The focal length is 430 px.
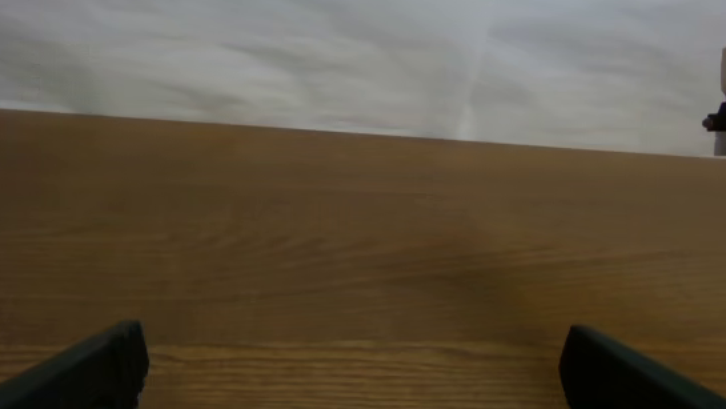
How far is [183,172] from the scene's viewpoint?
48.5 cm

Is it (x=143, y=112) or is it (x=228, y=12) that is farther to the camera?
(x=143, y=112)

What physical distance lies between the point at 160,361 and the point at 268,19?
432 mm

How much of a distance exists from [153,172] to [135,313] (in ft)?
0.703

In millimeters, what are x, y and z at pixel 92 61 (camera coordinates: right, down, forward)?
(-353, -186, 542)

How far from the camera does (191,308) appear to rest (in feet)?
1.056

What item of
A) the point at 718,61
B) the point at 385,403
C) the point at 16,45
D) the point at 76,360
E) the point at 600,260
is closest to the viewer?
the point at 76,360

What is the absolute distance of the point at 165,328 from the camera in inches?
11.95

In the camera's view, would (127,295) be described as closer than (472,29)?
Yes

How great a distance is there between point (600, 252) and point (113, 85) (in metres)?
0.629

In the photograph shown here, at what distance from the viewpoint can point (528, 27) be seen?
1.940ft

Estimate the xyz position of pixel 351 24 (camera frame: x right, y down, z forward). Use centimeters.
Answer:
(-1.6, -23.8, 56.2)

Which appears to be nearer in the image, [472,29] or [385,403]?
[385,403]

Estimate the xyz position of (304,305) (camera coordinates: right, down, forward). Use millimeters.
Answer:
(-46, 79, 341)

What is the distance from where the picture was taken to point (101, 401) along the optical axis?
0.277 feet

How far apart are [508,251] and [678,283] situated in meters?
0.167

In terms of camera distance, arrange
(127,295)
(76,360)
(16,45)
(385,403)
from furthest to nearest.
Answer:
1. (16,45)
2. (127,295)
3. (385,403)
4. (76,360)

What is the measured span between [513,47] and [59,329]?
607 millimetres

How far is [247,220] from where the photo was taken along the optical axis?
0.424 m

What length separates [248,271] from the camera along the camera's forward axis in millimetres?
364

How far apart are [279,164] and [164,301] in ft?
0.808

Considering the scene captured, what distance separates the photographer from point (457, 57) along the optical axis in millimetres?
603

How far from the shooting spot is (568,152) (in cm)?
69.6
